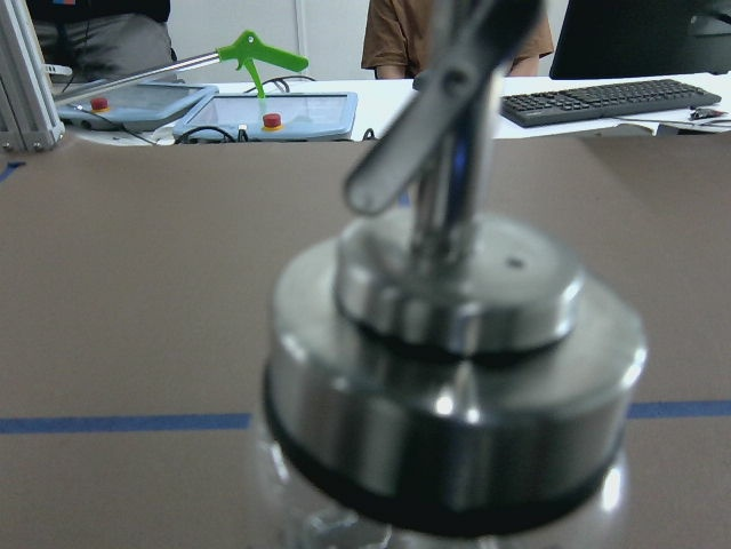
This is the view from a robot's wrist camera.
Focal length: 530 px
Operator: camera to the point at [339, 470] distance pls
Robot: 18.9 centimeters
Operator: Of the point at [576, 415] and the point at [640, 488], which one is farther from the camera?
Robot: the point at [640, 488]
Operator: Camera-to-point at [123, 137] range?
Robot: 90.0 centimeters
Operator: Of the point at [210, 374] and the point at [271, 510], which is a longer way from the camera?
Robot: the point at [210, 374]
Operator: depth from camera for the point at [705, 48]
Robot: 70.2 centimeters
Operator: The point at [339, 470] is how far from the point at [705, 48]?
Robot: 78.3 centimeters
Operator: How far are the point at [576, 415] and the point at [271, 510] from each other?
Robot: 13.3 centimeters
